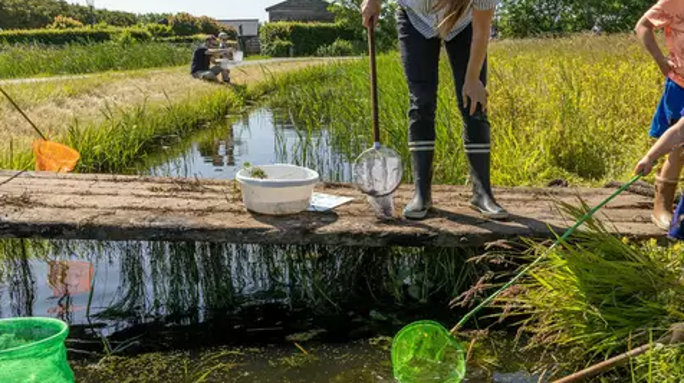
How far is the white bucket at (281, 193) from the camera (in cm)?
313.7
